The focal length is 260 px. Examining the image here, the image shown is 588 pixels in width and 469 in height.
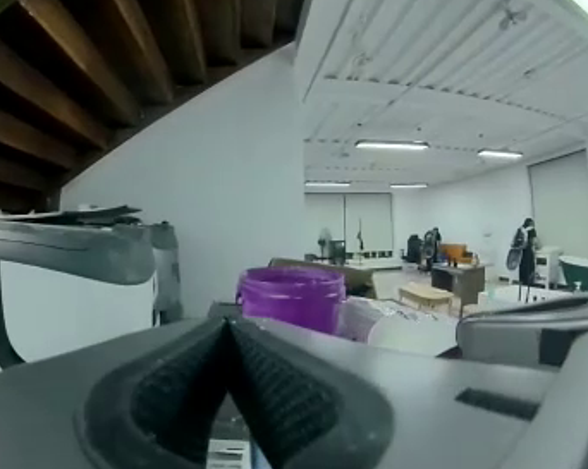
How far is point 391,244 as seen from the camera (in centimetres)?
558.3

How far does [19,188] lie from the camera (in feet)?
3.510

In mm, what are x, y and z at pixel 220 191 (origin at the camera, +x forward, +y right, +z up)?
(1677, -483, 285)

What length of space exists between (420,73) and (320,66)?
1.216 meters

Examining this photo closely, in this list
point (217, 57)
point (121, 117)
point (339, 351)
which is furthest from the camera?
point (217, 57)

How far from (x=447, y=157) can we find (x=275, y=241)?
13.026 ft

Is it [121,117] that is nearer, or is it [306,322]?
[306,322]

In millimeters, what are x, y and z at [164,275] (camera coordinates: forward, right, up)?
(1126, -598, -213)

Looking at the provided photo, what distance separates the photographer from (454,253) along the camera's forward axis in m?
4.963

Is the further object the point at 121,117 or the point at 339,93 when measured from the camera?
the point at 339,93

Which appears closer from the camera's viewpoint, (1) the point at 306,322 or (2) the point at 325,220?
(1) the point at 306,322

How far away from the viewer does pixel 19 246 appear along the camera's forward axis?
31.1 cm

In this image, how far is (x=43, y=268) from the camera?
0.324 meters

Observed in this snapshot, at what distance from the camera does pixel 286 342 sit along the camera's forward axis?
92 millimetres

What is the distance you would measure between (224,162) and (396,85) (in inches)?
83.81

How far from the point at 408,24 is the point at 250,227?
198.6 cm

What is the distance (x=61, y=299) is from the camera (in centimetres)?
34.6

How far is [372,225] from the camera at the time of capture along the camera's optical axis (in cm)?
539.2

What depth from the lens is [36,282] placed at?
31.8 centimetres

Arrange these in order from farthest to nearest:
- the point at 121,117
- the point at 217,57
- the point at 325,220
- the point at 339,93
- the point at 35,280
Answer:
the point at 325,220 > the point at 339,93 > the point at 217,57 > the point at 121,117 > the point at 35,280

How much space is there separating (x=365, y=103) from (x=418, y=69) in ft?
2.450

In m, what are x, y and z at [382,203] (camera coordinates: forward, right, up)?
(5.409, 1.819, 0.597)

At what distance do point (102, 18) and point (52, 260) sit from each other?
39.45 inches
